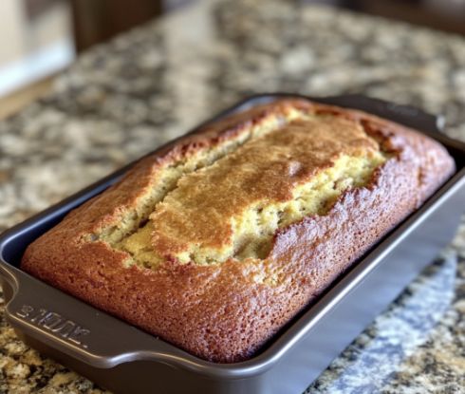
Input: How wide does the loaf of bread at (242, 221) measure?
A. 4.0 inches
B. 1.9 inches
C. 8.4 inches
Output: A
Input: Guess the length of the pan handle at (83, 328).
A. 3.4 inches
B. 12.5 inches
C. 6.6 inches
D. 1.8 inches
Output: A
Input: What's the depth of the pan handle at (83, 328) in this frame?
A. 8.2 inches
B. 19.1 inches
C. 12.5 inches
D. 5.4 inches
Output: B
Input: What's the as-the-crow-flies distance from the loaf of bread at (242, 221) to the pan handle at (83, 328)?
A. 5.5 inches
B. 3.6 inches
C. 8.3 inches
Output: B
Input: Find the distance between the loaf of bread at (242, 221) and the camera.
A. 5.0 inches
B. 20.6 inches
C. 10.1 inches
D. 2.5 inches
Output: B
